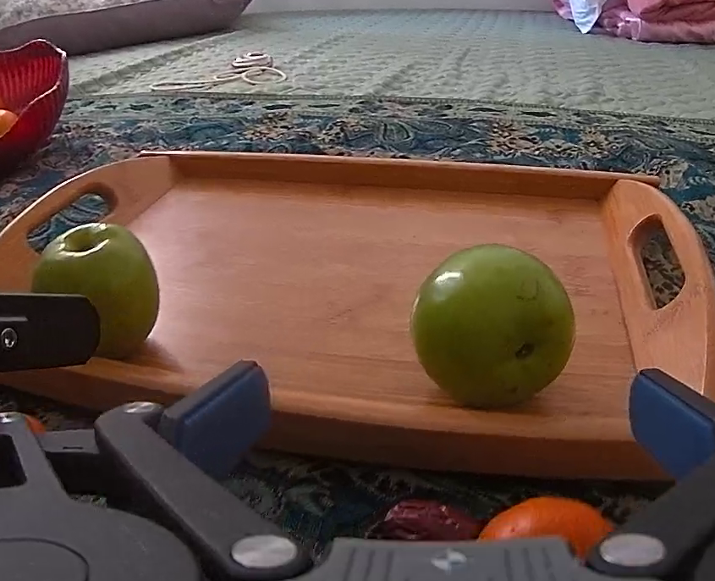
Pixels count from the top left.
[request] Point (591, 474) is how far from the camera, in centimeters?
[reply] about 19.4 cm
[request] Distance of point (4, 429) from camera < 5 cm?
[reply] no
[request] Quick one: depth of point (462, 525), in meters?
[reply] about 0.178 m
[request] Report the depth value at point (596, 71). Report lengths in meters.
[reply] about 0.859 m
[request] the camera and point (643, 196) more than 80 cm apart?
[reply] no
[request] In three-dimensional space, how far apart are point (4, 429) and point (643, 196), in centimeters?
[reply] about 34.5 cm
